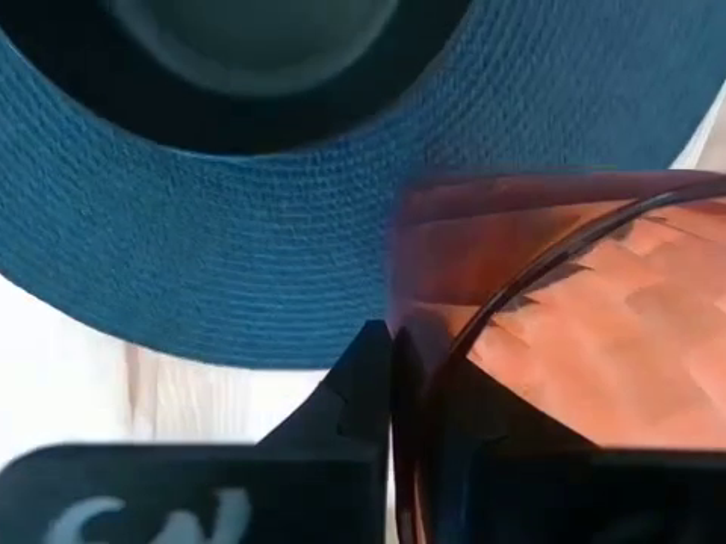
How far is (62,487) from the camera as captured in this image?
3.4cm

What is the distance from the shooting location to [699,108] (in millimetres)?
214

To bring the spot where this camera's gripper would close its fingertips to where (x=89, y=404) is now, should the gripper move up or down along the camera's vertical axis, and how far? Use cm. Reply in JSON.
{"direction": "down", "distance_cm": 4.3}

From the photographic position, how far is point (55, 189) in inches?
7.71

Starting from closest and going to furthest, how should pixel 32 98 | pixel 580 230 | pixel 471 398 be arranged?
1. pixel 471 398
2. pixel 32 98
3. pixel 580 230

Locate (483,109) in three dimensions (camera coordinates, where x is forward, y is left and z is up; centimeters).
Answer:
(20.6, -5.0, 6.8)

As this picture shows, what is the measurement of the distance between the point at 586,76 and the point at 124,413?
0.254m

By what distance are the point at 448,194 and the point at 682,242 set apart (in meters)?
0.114

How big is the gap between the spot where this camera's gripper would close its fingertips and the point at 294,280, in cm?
11.2

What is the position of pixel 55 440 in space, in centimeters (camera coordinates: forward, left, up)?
(22.3, 14.4, -7.9)

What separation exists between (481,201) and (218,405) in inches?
5.97

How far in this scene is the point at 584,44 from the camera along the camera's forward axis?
0.671ft

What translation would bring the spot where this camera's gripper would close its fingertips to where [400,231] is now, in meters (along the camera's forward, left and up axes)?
(0.103, -0.008, 0.035)

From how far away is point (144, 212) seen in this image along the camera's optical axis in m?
0.202

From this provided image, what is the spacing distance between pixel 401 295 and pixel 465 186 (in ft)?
0.178

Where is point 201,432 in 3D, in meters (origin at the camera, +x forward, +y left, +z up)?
(0.229, 0.076, -0.076)

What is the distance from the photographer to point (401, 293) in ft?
0.701

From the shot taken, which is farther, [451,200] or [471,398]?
[451,200]

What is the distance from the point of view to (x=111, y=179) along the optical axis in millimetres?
197

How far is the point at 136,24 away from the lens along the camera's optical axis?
0.181 metres

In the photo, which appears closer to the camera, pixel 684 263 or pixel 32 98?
pixel 32 98

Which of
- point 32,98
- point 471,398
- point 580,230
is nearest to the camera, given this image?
point 471,398

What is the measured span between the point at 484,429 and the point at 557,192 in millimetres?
177

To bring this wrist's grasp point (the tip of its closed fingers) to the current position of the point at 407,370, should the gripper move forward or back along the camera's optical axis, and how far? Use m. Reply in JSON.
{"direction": "back", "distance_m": 0.024}

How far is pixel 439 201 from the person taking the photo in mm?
211

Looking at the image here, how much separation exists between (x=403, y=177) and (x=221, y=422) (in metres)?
0.141

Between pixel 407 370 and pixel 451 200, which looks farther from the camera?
pixel 451 200
